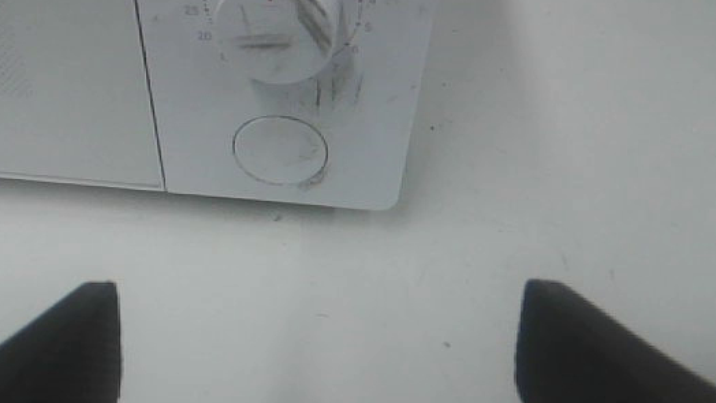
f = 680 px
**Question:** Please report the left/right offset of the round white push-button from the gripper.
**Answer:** 0.012 m to the left.

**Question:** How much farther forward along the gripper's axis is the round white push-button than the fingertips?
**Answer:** 0.137 m.

